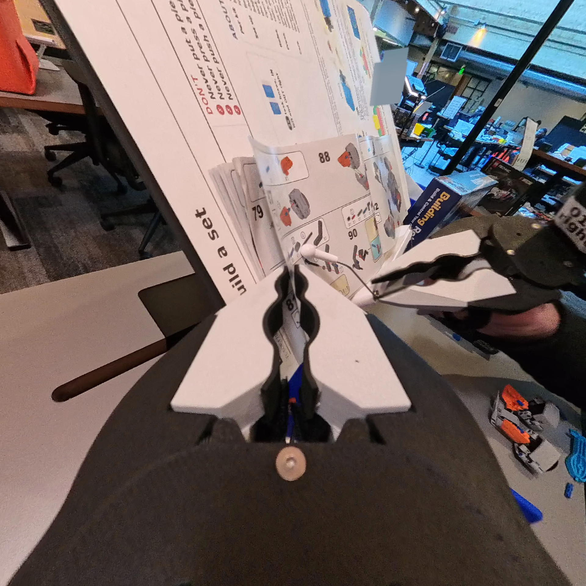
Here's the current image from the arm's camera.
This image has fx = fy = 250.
| the surface at (251, 419) depth | 2.8 in |
| the surface at (320, 560) ↔ the surface at (287, 198) distance | 6.4 in |
| depth to the surface at (382, 209) | 11.2 in |
| distance from camera to the surface at (320, 560) | 1.5 in |
| depth reading for the surface at (313, 304) | 4.0 in |
| the surface at (287, 198) distance from viewpoint | 6.4 in |
